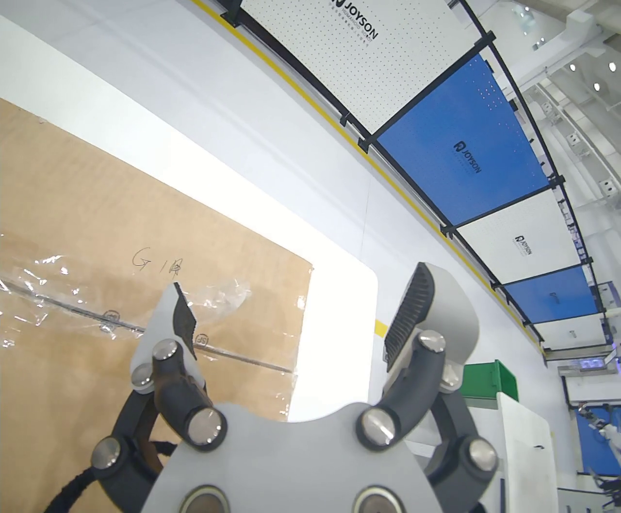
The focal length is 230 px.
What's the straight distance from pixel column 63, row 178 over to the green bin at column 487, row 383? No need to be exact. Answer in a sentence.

It comes to 6 feet.

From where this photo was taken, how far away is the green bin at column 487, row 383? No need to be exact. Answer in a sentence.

It's roughly 4 feet from the lens.

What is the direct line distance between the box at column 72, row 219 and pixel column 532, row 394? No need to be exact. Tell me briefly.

Approximately 15 feet.

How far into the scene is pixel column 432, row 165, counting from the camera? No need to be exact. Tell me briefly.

Somewhere near 7 feet.

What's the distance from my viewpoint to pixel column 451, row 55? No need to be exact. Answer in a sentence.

It's roughly 5 feet from the lens.

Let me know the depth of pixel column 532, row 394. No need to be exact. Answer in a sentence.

I'd estimate 9 feet.

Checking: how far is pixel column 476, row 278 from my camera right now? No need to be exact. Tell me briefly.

Around 9 feet.

